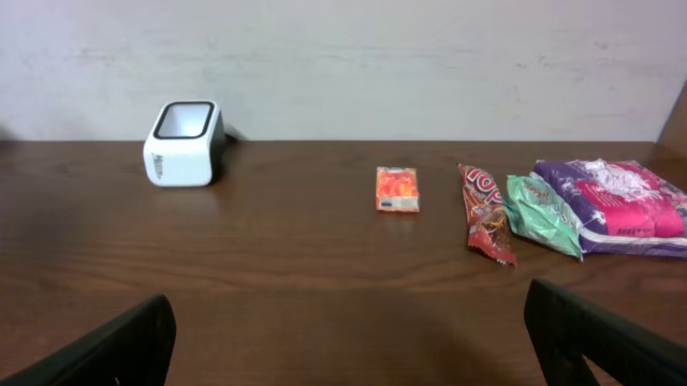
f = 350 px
Prompt: What's the range from the camera to the spot at pixel (x=438, y=140)?
Response: The depth of the spot at pixel (x=438, y=140) is 61.2 cm.

Prompt: in the picture how much farther away the spot at pixel (x=252, y=128) is than the spot at pixel (x=380, y=307)
Response: Relative to the spot at pixel (x=380, y=307), the spot at pixel (x=252, y=128) is further back by 30.1 cm.

Prompt: What's the range from the camera to the spot at pixel (x=18, y=115)?
Response: The camera's distance to the spot at pixel (x=18, y=115) comes out to 59.7 cm.

Prompt: Is the distance from the camera to the spot at pixel (x=354, y=325) greater than the distance to the spot at pixel (x=74, y=29)?
Response: No

Prompt: the depth at the spot at pixel (x=605, y=187)?
Response: The estimated depth of the spot at pixel (x=605, y=187) from the camera is 37.0 cm.

Prompt: how far apart the spot at pixel (x=438, y=140) and the spot at pixel (x=380, y=307)
Response: The real-world distance between the spot at pixel (x=438, y=140) and the spot at pixel (x=380, y=307) is approximately 38.9 cm.

